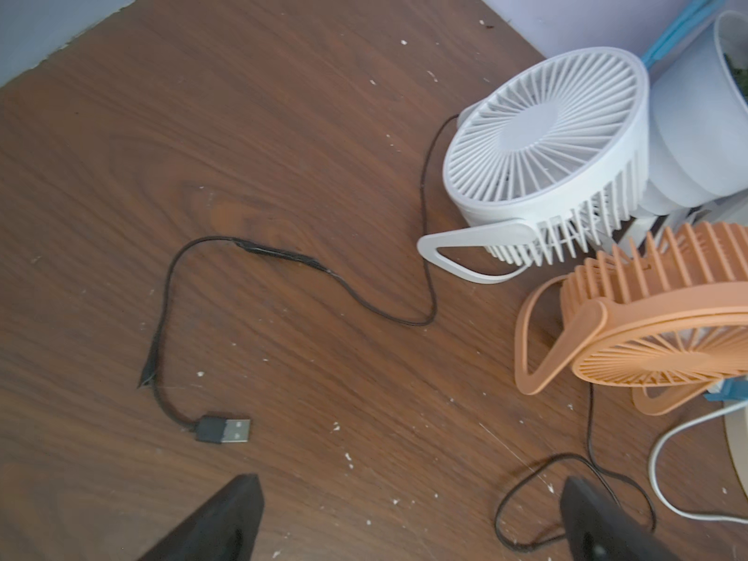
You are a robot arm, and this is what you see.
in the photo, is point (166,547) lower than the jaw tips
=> Yes.
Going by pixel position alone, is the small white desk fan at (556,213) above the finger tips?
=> Yes.
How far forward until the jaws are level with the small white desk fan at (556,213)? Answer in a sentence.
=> The forward distance from the fingertips along the tool axis to the small white desk fan at (556,213) is 14.1 centimeters.
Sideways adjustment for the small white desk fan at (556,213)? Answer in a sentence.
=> The side offset from the fingertips to the small white desk fan at (556,213) works out to 9.5 centimeters to the right.
